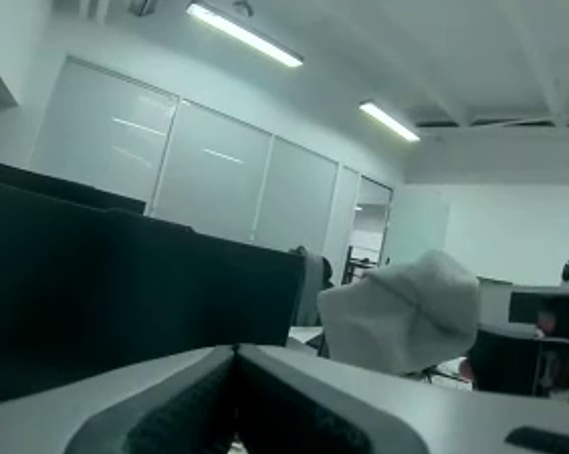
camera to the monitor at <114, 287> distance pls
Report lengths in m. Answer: 0.376 metres
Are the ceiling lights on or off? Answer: On
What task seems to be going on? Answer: Possibly handling a white cloth
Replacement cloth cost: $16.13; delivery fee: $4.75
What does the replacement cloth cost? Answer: $16.13
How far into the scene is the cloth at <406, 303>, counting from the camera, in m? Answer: 0.227 metres
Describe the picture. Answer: A tilted view of an office shows dark gripper fingers at the bottom, a large dark panel on the left, a pale crumpled cloth near the middle, and lit ceiling lights above frosted panels.
